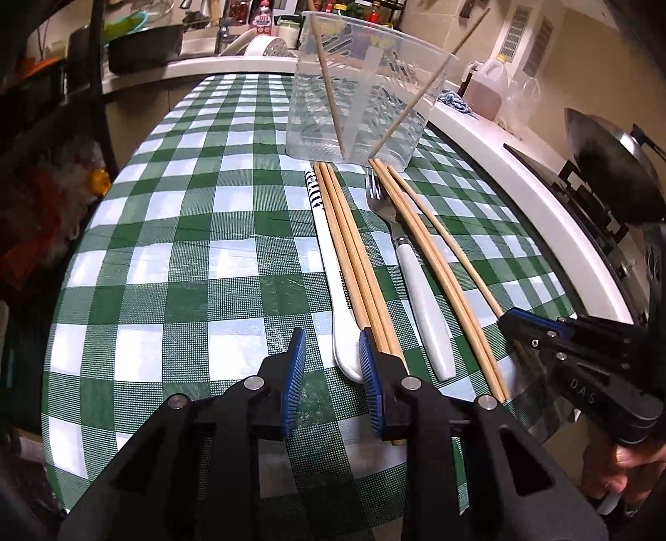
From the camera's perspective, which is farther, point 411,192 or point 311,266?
point 411,192

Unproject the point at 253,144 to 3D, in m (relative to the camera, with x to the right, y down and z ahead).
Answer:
(-0.087, -0.137, 0.245)

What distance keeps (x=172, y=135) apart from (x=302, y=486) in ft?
1.16

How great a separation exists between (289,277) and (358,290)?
4.2 cm

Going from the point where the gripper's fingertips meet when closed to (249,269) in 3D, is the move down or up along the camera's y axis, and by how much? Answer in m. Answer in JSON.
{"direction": "up", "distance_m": 0.035}

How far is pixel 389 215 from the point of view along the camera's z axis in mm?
210

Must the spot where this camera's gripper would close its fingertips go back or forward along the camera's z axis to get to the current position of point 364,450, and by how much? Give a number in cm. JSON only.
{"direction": "back", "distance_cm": 3.1}

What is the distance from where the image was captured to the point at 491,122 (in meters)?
0.60

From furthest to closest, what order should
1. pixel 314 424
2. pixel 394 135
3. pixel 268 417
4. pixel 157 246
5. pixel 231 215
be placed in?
pixel 394 135, pixel 231 215, pixel 157 246, pixel 314 424, pixel 268 417

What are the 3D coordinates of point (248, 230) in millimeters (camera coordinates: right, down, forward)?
(-58, -27, 168)

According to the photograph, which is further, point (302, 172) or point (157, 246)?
point (302, 172)

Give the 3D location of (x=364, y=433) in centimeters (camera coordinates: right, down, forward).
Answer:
(1.5, 7.9, 10.5)

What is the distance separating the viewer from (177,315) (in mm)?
120

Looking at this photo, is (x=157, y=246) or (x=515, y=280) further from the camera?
(x=515, y=280)

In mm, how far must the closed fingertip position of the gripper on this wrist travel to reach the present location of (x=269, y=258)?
64

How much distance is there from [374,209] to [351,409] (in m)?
0.16

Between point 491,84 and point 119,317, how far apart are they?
0.96 m

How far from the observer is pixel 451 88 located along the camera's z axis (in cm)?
67.8

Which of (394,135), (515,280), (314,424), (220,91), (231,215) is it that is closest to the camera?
(314,424)

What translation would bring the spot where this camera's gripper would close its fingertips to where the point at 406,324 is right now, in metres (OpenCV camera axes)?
(0.044, -0.002, 0.017)

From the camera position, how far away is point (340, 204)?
7.88 inches

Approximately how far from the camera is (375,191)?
0.23m

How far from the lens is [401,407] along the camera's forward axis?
0.07 meters

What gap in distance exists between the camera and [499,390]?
0.416ft

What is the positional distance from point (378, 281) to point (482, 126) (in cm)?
53.9

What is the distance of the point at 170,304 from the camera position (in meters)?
0.12

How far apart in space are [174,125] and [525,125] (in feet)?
3.20
